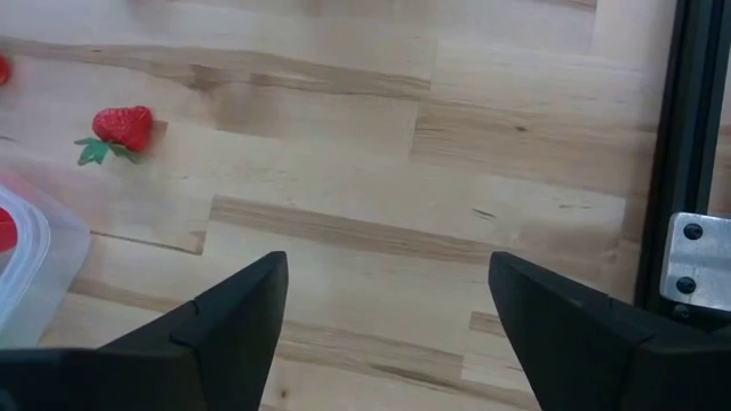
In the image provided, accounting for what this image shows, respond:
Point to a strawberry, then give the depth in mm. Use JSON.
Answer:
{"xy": [121, 127], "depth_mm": 242}

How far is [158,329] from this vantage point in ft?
0.201

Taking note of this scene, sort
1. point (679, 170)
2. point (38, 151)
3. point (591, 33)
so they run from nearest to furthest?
point (679, 170)
point (591, 33)
point (38, 151)

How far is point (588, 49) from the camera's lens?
23.9 centimetres

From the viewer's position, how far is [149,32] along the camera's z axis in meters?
0.267

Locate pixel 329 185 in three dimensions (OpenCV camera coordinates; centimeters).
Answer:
(-2.2, -1.2, 24.9)

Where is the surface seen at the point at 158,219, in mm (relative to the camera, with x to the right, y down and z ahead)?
(-143, 11, 258)

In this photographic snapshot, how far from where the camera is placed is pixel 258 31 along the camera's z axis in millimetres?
260

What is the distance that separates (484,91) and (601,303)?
0.645 ft

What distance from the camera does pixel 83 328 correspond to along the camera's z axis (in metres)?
0.258

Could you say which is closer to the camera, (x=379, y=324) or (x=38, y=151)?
(x=379, y=324)

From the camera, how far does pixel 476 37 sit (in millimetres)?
246

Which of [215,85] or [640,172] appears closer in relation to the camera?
[640,172]

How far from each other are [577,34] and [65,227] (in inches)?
14.78

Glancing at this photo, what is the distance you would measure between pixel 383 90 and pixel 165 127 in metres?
0.156

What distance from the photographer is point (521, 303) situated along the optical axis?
9.2 cm

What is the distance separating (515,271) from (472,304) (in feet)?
0.505

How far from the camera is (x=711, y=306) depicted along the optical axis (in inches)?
7.91
